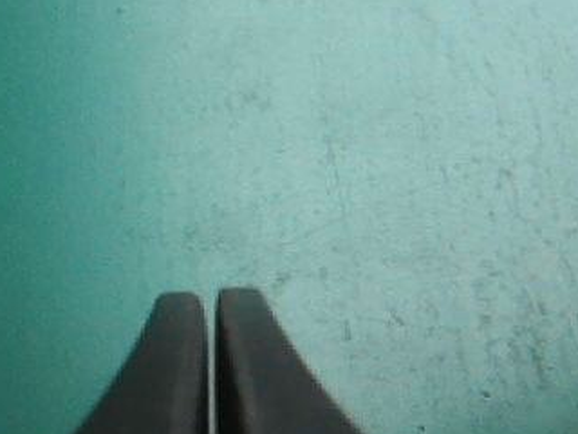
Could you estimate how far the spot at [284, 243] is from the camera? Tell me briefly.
It's about 37.4cm away.
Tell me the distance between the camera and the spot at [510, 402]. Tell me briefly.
That's 37.5cm.
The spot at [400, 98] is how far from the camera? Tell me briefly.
It's 39.7cm away.
